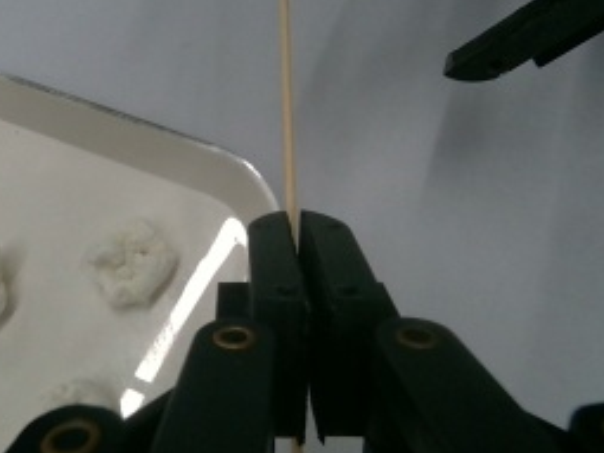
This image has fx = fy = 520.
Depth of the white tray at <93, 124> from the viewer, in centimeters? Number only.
15.3
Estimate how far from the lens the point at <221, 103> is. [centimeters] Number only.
17.5
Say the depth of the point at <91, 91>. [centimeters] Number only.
17.4
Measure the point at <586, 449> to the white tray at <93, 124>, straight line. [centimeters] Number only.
14.4
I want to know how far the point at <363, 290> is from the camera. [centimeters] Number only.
7.9
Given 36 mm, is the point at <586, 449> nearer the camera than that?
no
